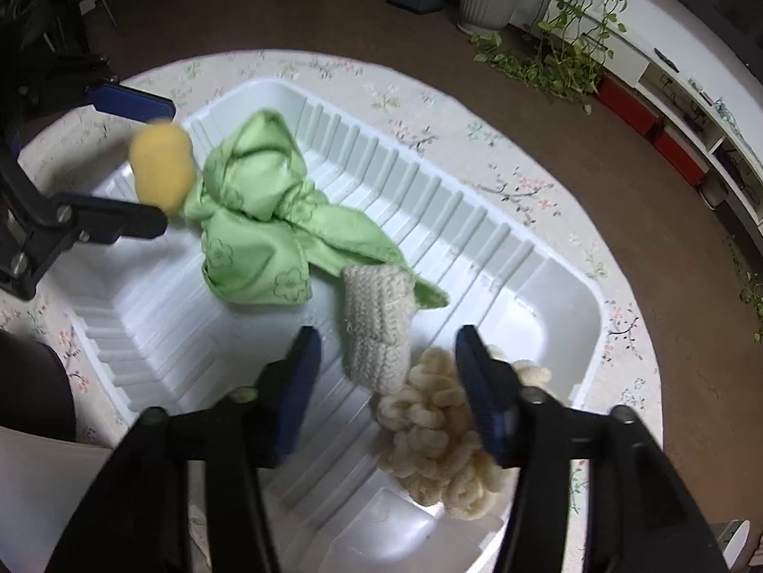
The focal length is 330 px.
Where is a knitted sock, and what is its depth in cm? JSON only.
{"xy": [377, 323], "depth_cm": 12.4}
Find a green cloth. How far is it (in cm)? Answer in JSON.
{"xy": [258, 222], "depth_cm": 13.0}
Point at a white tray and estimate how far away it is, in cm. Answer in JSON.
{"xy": [560, 286], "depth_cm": 15.6}
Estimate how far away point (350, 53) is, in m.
1.109
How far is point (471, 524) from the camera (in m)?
0.110
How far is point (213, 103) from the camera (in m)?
0.178
